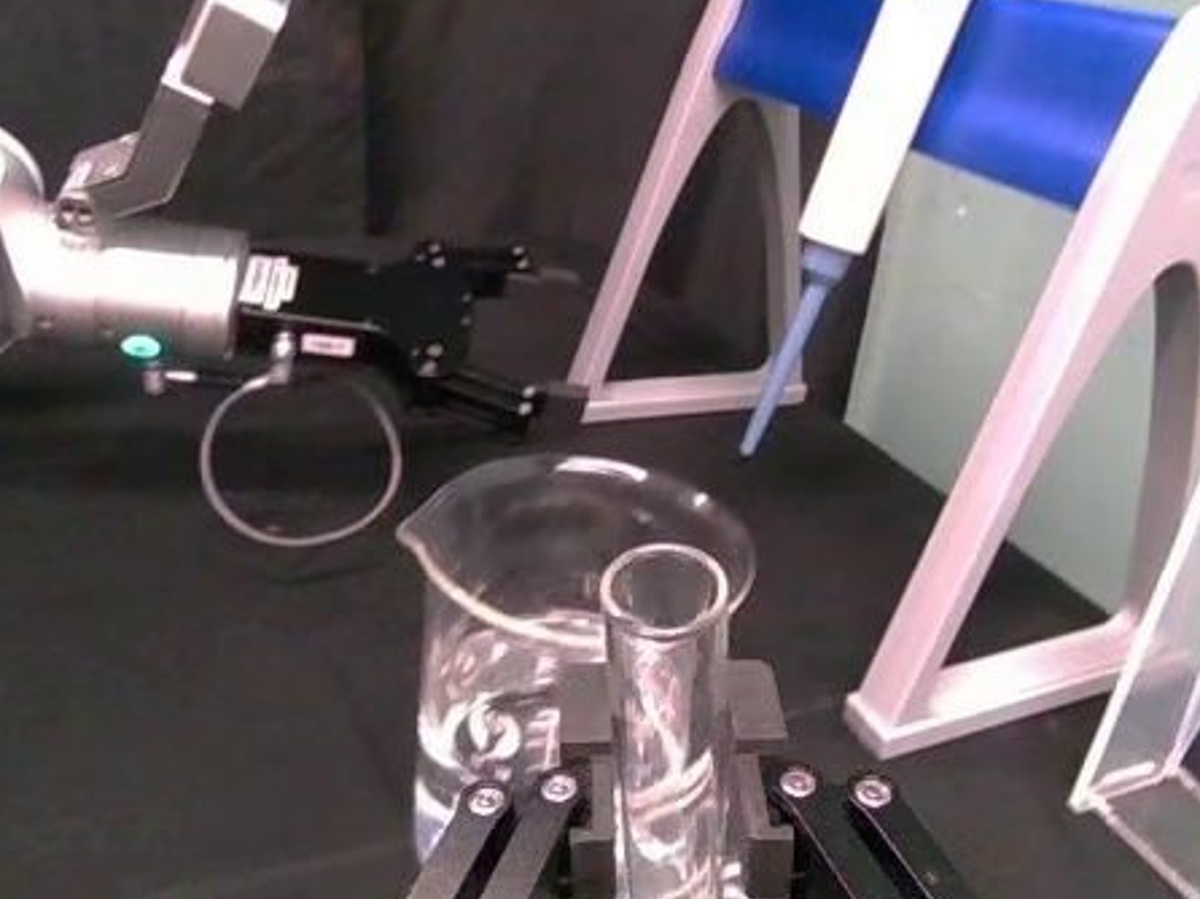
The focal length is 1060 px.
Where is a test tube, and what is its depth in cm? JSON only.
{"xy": [663, 590], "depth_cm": 14.2}
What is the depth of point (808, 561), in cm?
52.9
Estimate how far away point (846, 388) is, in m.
1.075
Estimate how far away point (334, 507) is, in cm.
51.1
